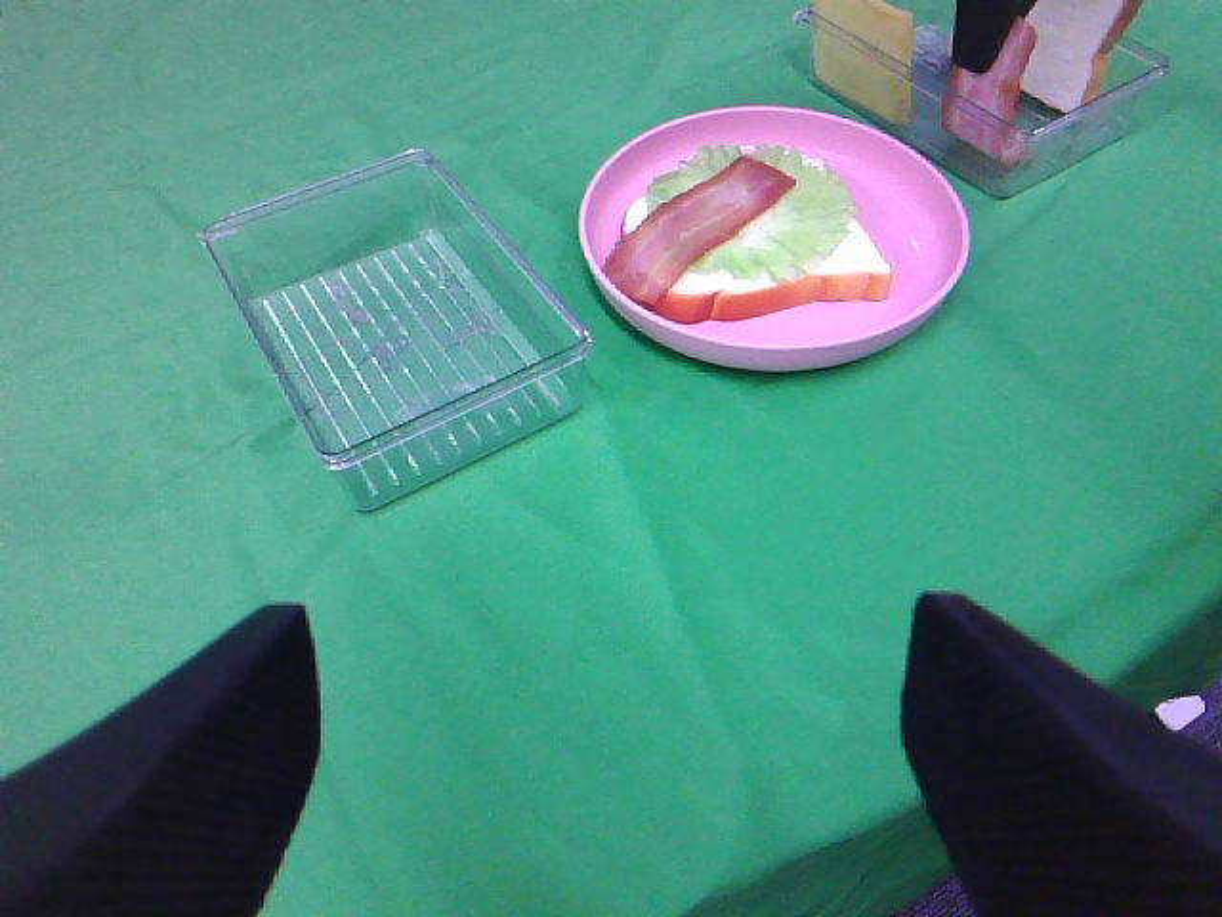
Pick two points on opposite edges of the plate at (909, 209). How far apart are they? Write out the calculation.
Real span ≈ 20.8 cm
Opposite edges: (581, 237), (969, 237)
Span in pixels = 969 - 581 = 388 px
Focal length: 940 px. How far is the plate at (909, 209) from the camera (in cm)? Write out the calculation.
Distance from the camera = focal length × real span / span in pixels = 940 × 20.8 / 388 = 50.4 cm
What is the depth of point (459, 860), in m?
0.339
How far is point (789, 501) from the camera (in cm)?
43.3
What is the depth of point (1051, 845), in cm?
8.8
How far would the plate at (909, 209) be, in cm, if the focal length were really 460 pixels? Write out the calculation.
Distance from the camera = focal length × real span / span in pixels = 460 × 20.8 / 388 = 24.7 cm
